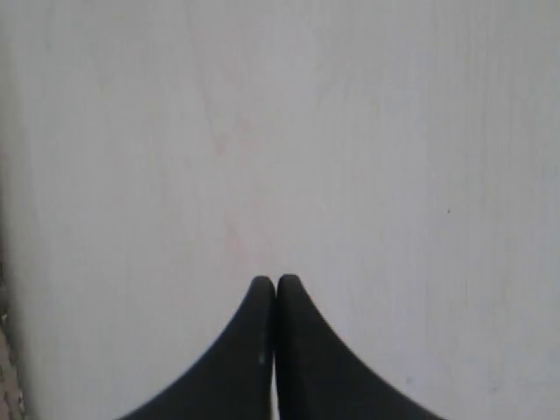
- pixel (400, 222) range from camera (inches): 9.5
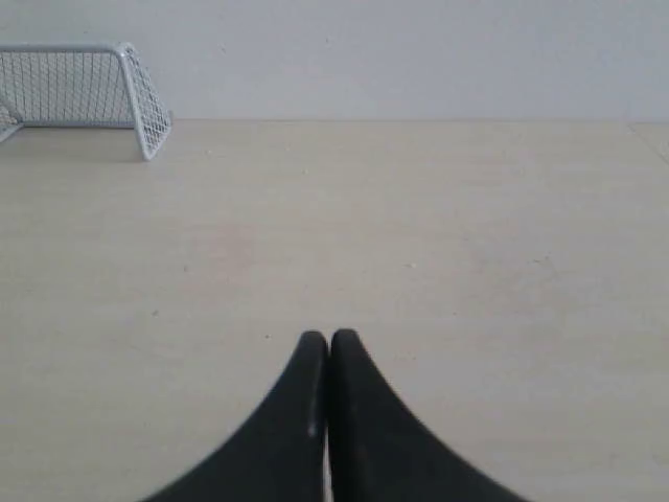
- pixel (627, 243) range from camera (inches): 17.9
